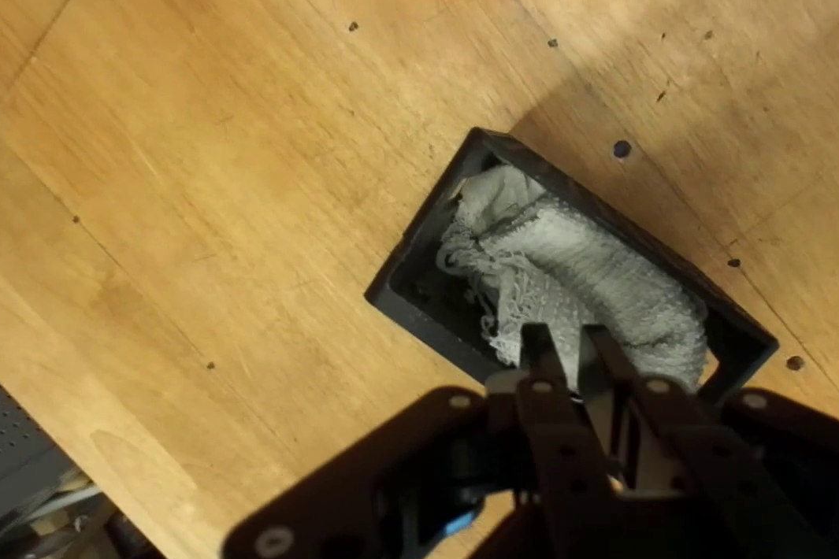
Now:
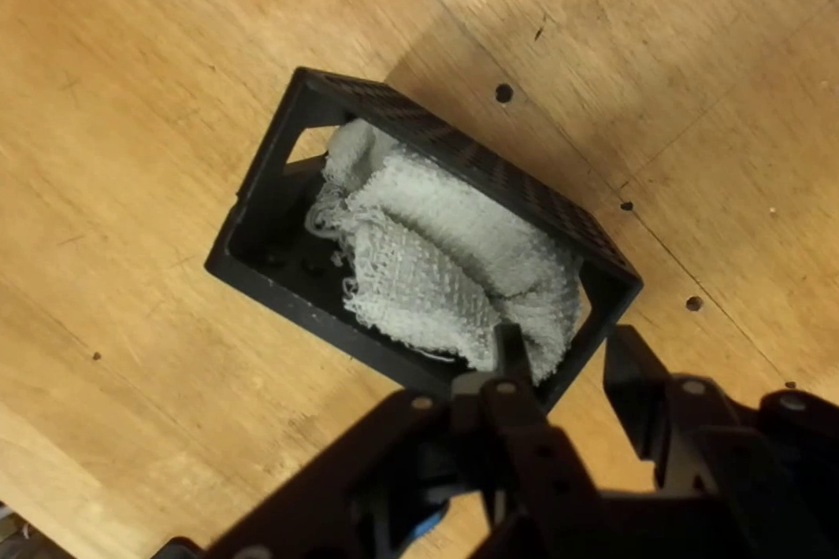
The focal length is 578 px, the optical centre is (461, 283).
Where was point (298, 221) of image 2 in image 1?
[431, 259]
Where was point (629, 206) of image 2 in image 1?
[737, 263]
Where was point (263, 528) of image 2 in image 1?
on the gripper
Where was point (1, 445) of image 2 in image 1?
[114, 441]
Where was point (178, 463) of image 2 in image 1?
[271, 473]
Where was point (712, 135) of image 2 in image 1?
[826, 201]
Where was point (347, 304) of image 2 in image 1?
[493, 341]
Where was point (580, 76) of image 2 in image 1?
[697, 138]
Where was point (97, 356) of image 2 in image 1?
[211, 365]
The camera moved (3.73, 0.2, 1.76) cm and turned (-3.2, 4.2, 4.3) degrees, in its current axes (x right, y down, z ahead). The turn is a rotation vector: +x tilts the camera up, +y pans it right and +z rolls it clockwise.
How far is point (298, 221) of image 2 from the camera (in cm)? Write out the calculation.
In image 1: (431, 259)
Lens distortion: small
With the camera's turn undone = (431, 259) rotated by (3.2, -4.2, -4.3) degrees = (385, 230)
Parallax in x = 385 − 298 = 87 px
Pixels from centre = 385 − 461 = -76 px
Depth = (focal length × move right − pixels from centre × move ahead) ÷ parallax = (578 × 3.73 − (-76) × 1.76) ÷ 87 = (2155.94 − (-133.76)) ÷ 87 = 2289.7 ÷ 87 = 26.3 cm
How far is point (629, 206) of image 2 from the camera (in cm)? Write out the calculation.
In image 1: (737, 263)
Lens distortion: small
With the camera's turn undone = (737, 263) rotated by (3.2, -4.2, -4.3) degrees = (684, 213)
Parallax in x = 684 − 629 = 55 px
Pixels from centre = 684 − 461 = 223 px
Depth = (focal length × move right − pixels from centre × move ahead) ÷ parallax = (578 × 3.73 − 223 × 1.76) ÷ 55 = (2155.94 − 392.48) ÷ 55 = 1763.46 ÷ 55 = 32.1 cm
